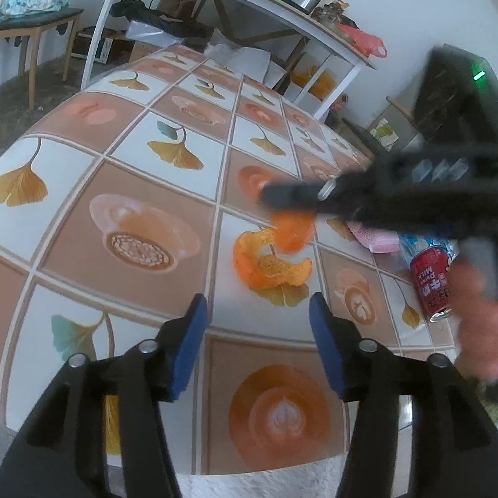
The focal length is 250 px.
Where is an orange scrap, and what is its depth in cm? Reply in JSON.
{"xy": [261, 271], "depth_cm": 15.6}
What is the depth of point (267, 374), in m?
0.13
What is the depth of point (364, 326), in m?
0.20
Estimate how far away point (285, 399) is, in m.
0.12
